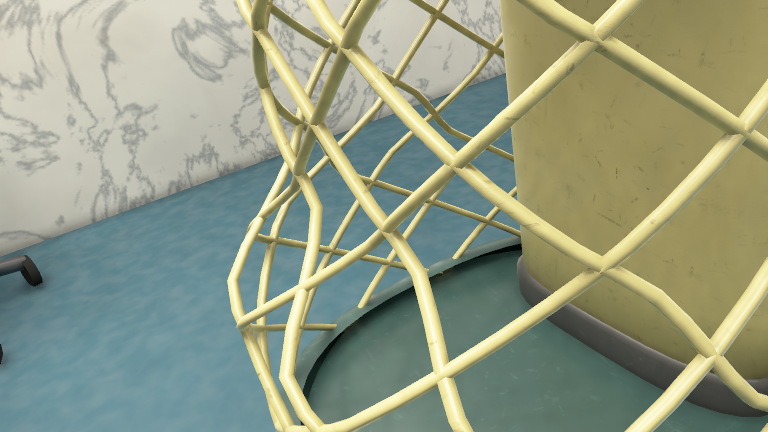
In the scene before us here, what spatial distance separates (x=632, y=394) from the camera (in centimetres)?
56.7

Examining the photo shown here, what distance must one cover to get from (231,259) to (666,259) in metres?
1.063

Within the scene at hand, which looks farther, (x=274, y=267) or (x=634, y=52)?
(x=274, y=267)

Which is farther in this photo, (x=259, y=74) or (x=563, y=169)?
(x=563, y=169)

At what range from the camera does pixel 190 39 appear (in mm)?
1723

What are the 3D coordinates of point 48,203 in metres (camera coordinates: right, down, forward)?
(-0.891, -0.033, 1.669)

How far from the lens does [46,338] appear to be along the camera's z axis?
1.249m

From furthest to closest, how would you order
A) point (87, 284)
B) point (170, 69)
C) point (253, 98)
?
1. point (253, 98)
2. point (170, 69)
3. point (87, 284)

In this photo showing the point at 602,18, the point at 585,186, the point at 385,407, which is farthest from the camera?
the point at 585,186

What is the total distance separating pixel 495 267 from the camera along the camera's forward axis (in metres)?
0.789

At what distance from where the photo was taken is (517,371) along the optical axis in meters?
0.619

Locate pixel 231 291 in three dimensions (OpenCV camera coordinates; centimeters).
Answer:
(-12.2, 6.1, 50.5)

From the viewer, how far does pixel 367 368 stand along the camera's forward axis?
66.3cm

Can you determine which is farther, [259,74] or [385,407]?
[259,74]

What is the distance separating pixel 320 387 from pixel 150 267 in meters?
0.923

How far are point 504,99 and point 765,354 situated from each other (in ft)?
5.357

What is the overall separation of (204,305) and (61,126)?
0.732 meters

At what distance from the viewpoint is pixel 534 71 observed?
0.562 meters

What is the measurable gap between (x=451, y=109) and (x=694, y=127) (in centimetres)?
164.0

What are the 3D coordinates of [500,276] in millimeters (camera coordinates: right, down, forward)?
(143, 74, 770)

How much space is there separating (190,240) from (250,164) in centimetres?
45.4

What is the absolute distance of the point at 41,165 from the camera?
1632 mm

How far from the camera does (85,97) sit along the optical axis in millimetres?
1636
